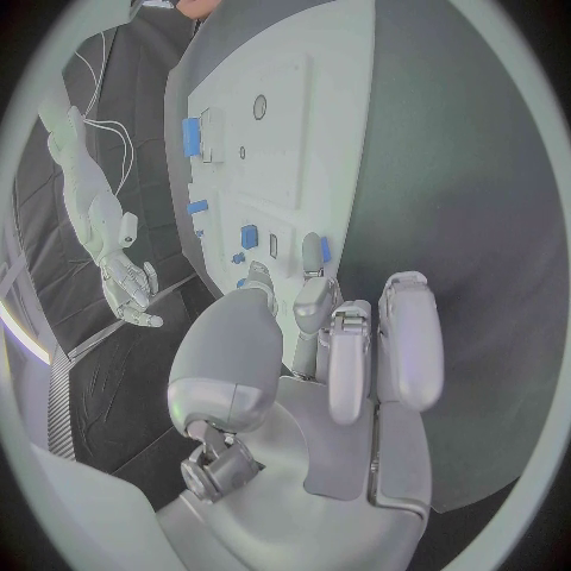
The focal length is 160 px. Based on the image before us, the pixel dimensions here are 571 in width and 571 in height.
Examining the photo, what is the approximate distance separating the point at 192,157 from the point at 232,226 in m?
0.209

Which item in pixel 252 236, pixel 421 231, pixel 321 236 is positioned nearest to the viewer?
pixel 421 231

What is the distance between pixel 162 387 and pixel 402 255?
123.7cm

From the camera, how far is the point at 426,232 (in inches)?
3.38

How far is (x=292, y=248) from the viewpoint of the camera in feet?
0.550

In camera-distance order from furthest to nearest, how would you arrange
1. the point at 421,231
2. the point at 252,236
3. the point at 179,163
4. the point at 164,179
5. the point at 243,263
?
1. the point at 164,179
2. the point at 179,163
3. the point at 243,263
4. the point at 252,236
5. the point at 421,231

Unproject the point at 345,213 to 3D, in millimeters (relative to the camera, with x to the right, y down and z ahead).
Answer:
(47, -48, 124)

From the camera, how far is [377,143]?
87mm

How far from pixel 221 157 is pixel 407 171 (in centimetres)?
23.3

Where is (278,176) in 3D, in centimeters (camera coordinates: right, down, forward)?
(-0.9, -8.7, 14.5)

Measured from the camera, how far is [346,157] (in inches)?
4.12

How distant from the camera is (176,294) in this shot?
1.130 meters

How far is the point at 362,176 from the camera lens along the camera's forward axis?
10.6cm

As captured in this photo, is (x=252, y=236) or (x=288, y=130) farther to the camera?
(x=252, y=236)

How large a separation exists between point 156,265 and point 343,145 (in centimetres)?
141.1

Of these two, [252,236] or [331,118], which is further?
[252,236]

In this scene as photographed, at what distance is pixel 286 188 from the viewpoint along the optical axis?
0.475ft

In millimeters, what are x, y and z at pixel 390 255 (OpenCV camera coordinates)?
(81, -20, 112)

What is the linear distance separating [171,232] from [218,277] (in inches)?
41.69

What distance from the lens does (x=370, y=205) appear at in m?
0.110

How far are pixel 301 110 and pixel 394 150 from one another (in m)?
0.082

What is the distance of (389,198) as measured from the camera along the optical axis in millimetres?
98

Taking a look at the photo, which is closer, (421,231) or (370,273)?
(421,231)
